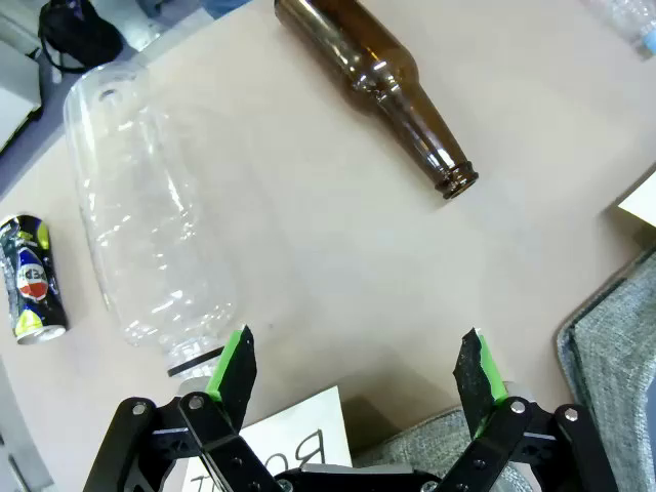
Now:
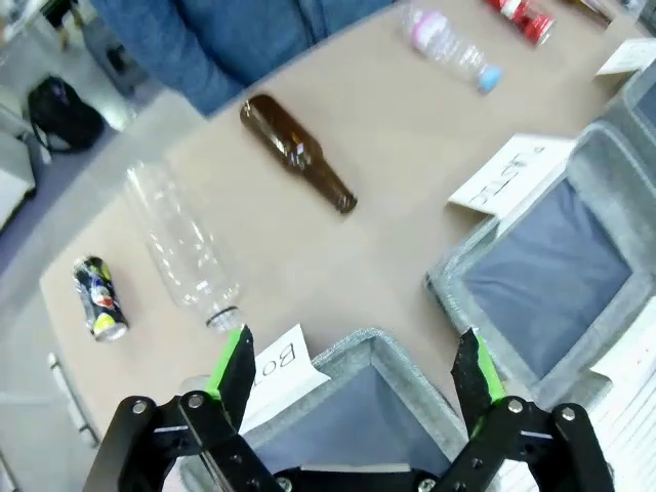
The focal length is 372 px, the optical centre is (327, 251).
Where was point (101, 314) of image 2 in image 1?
[25, 309]
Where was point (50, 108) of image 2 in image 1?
[62, 22]
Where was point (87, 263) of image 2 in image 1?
[14, 227]
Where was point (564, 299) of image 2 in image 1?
out of view
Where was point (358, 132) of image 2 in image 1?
[474, 59]
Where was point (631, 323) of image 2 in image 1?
out of view
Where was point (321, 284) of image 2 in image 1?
[383, 318]
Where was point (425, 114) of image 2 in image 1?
[576, 57]
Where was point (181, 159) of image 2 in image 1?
[170, 69]
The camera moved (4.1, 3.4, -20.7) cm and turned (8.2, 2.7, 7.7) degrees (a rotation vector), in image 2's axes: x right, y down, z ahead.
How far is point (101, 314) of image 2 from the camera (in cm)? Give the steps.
Same point in image 1: (25, 309)
Lens distortion: too large to triangulate
Depth ≈ 42.1 cm
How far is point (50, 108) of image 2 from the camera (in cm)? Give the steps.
Same point in image 1: (62, 22)
Lens distortion: too large to triangulate
Depth ≈ 129.3 cm
